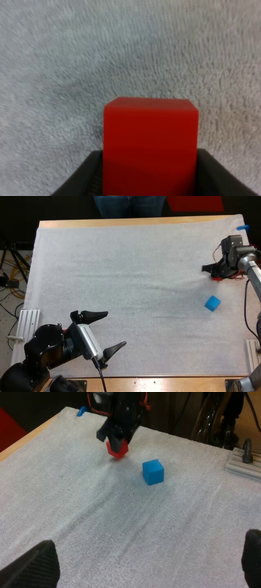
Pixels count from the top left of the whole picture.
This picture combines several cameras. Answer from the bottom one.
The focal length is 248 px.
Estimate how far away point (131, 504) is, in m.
0.552
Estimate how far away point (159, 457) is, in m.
0.662
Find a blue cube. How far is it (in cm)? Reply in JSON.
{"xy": [153, 472], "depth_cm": 56.5}
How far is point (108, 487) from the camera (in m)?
0.594
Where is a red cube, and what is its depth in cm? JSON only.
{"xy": [124, 447], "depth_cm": 63.1}
